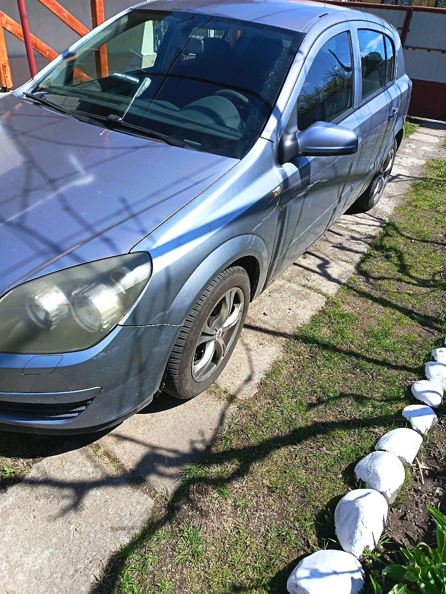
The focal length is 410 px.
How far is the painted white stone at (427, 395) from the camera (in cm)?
198.7
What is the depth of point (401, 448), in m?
1.637
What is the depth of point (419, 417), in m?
1.811
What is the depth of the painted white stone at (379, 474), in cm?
161.1
